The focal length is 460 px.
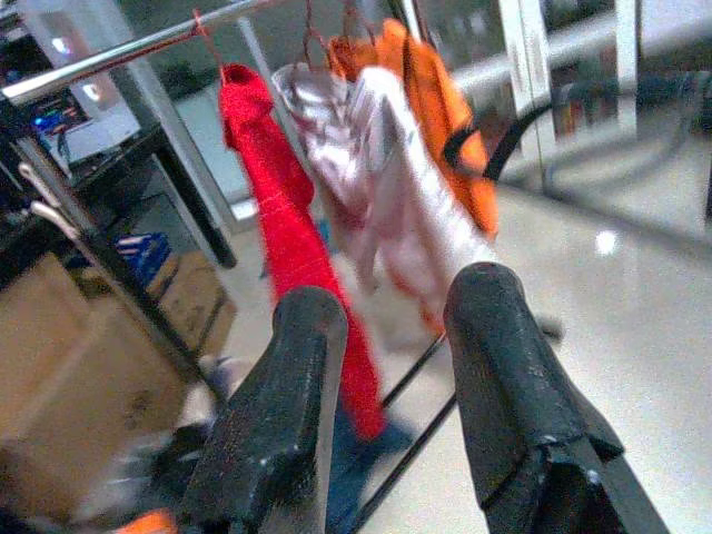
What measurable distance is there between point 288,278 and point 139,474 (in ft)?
2.491

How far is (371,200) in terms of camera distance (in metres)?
0.743

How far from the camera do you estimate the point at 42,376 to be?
982 mm

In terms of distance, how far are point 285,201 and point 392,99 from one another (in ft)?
0.759

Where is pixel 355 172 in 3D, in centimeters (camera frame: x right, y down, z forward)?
(-0.3, -15.5, 73.9)

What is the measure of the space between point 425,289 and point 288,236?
1.119 ft

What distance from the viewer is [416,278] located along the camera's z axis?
79.7cm

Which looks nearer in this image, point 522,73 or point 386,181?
point 386,181

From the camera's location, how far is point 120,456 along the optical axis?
3.440 feet

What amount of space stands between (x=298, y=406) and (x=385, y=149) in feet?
2.079

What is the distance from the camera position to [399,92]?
0.631 meters

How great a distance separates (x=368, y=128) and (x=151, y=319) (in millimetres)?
405

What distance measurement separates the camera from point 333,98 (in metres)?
0.754

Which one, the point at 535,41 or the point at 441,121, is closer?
the point at 441,121

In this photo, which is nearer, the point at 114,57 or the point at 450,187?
the point at 114,57

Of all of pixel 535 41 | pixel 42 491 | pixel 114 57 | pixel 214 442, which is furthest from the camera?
pixel 535 41

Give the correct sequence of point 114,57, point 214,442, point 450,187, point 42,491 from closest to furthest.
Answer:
point 214,442, point 114,57, point 450,187, point 42,491

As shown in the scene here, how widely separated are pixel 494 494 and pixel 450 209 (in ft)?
2.063

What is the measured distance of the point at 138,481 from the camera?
998mm

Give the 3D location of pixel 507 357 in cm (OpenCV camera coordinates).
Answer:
(2.4, 1.4, 7.1)

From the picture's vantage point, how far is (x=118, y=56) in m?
0.562

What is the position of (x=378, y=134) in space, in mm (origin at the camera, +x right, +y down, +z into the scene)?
(31, -194, 657)

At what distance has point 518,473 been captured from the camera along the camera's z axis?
0.068 metres
